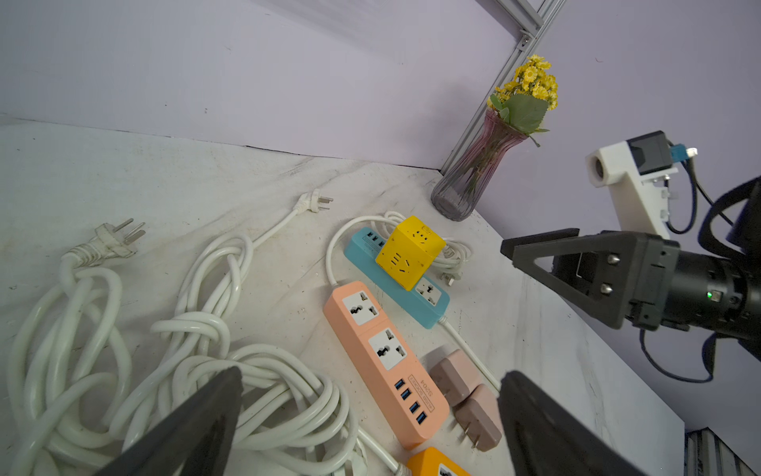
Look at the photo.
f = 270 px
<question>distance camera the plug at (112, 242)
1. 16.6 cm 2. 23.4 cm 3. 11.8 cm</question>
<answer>2</answer>
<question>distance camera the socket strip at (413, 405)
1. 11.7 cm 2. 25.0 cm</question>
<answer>2</answer>
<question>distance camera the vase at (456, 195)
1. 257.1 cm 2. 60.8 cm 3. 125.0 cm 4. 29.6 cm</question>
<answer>2</answer>
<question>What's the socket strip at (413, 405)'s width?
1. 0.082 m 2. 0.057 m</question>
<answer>2</answer>
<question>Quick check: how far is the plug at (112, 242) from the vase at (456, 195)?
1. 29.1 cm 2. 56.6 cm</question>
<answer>2</answer>
